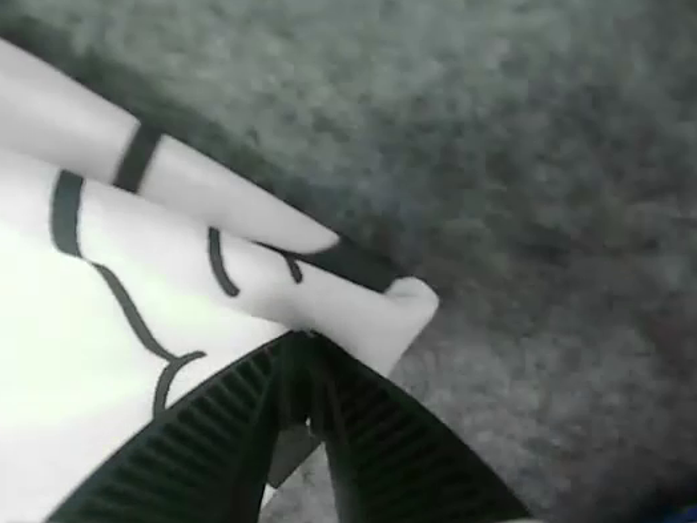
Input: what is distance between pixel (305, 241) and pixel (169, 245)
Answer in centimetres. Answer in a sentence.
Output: The estimated distance from pixel (169, 245) to pixel (305, 241) is 2.5 centimetres.
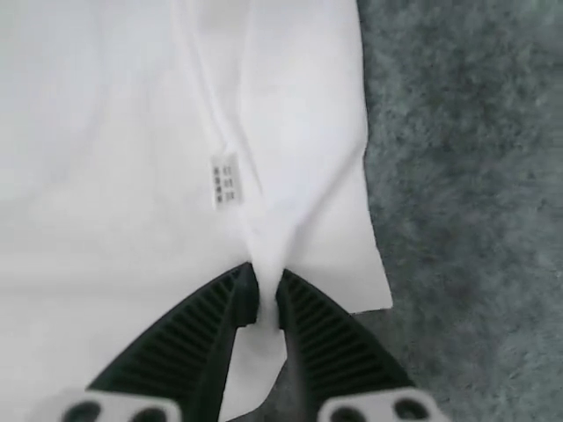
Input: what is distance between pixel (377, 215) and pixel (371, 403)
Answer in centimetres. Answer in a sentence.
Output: The estimated distance from pixel (371, 403) to pixel (377, 215) is 7.6 centimetres.
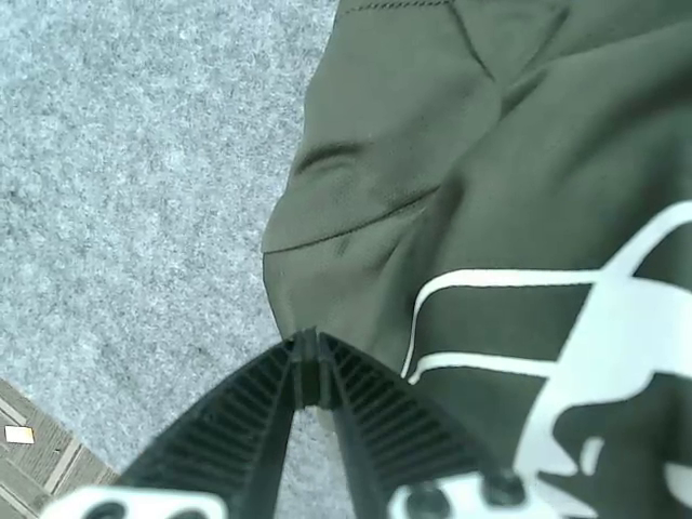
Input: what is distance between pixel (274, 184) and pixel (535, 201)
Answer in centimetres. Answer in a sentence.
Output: The estimated distance from pixel (535, 201) to pixel (274, 184) is 11.0 centimetres.
